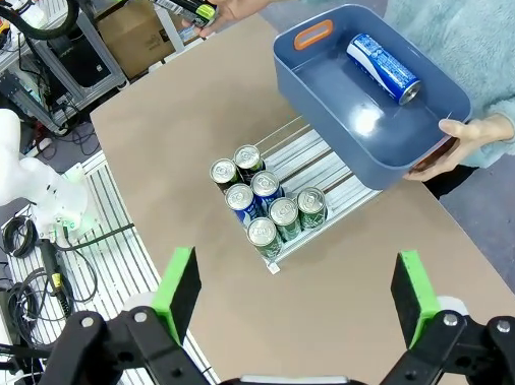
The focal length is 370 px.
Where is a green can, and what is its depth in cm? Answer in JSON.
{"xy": [311, 200], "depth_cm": 64.5}
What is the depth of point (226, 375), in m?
0.641
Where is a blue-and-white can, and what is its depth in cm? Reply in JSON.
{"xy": [395, 78], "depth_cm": 55.3}
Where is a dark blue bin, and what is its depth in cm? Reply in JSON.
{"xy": [379, 136], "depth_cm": 56.8}
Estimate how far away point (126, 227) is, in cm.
92.3
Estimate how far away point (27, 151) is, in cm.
200.5
